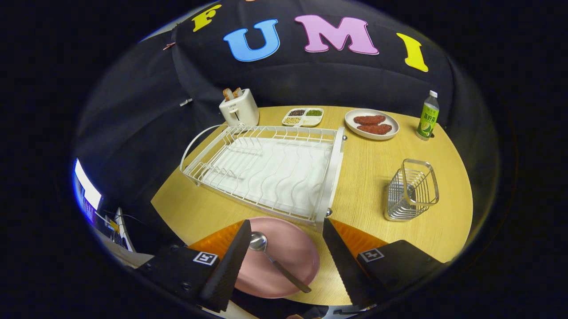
Let me know the depth of the pink plate @ [293, 257]. Report lengths in cm. Reply in plain English.
Looking through the camera, the pink plate @ [293, 257] is about 19.5 cm away.
Does the dish rack @ [266, 168] lie beyond 20 cm of the camera?
yes
Farther one, point [303, 271] or point [226, 116]? Reply in plain English.
For point [303, 271] versus point [226, 116], the deeper object is point [226, 116].
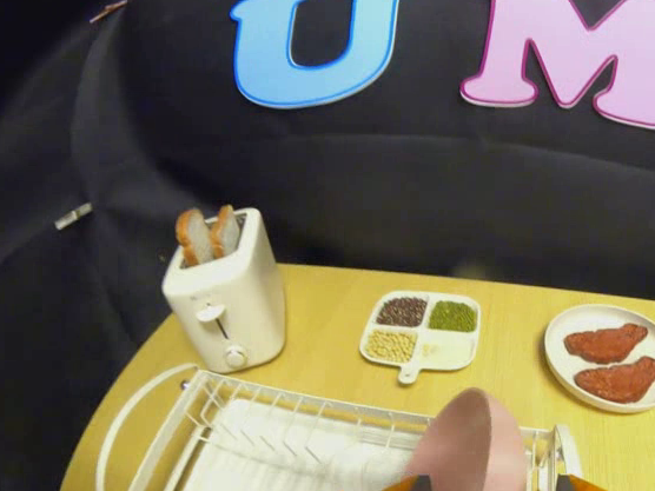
Let me know the depth of point [354, 271]. Report lengths in cm. Reply in plain English.
Looking through the camera, point [354, 271] is about 68.6 cm away.
Does the dish rack @ [259, 455] lie beyond 50 cm of the camera?
no
Farther one, point [265, 181] or point [652, 212]? Reply in plain English.
For point [265, 181] versus point [652, 212], the deeper object is point [265, 181].
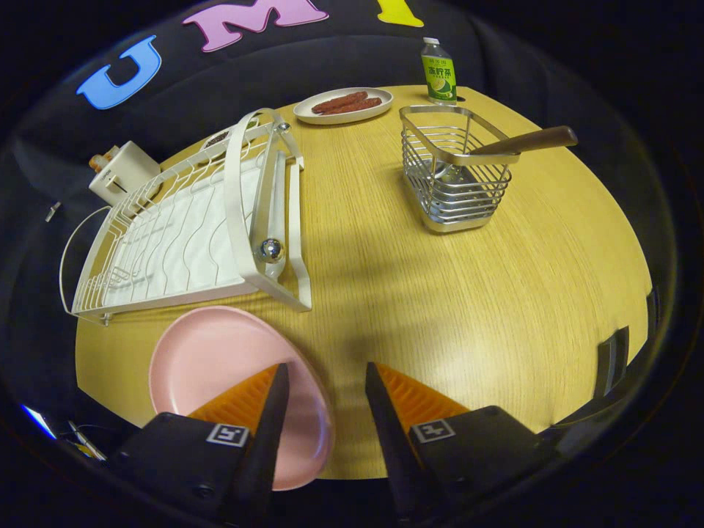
Let me know the depth of the table @ [438, 293]. Report lengths in cm. Reply in plain English.
Looking through the camera, the table @ [438, 293] is about 17.9 cm away.
Does point [354, 320] lie beyond 7 cm of the camera?
yes
Farther one, point [386, 282] or point [408, 359]? Reply in plain English.
For point [386, 282] versus point [408, 359], the deeper object is point [386, 282].
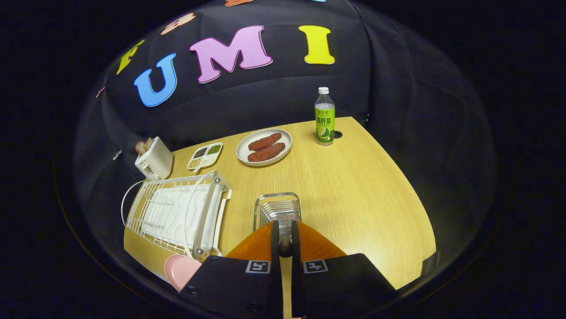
Let me know the depth of the green drink bottle @ [324, 117]. Report lengths in cm. Reply in plain English.
Looking through the camera, the green drink bottle @ [324, 117] is about 38.8 cm away.
Does point [184, 118] lie beyond 100 cm of the camera?
no
Farther one, point [384, 175] or point [330, 96]? Reply in plain English.
For point [384, 175] versus point [330, 96], the deeper object is point [330, 96].
